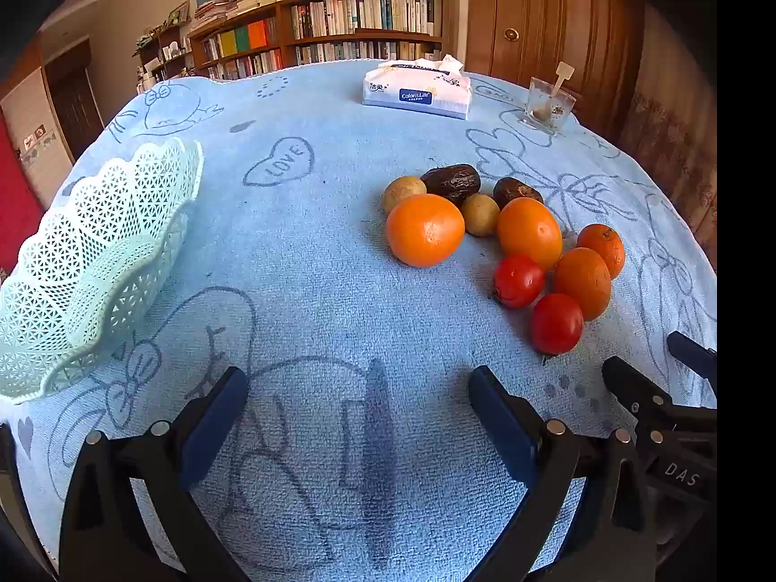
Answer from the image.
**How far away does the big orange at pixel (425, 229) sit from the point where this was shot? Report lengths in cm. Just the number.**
12.1

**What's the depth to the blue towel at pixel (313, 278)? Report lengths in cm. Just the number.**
13.9

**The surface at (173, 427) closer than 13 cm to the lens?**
Yes.

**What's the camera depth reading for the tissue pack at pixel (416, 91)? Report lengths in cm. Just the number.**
24.5

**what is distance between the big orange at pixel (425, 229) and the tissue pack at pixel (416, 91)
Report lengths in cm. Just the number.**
23.8

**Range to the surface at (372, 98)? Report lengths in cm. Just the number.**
26.9

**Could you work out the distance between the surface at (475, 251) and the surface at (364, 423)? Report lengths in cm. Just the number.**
11.1

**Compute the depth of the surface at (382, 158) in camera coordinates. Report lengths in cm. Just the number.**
20.4

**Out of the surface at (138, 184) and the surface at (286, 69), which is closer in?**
surface at (138, 184)

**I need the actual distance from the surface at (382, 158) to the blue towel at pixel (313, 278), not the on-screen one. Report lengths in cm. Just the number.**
12.8

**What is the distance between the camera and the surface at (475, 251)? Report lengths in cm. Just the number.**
14.7

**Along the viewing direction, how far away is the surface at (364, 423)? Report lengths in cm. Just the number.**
9.7

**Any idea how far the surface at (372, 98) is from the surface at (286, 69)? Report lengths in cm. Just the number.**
25.0

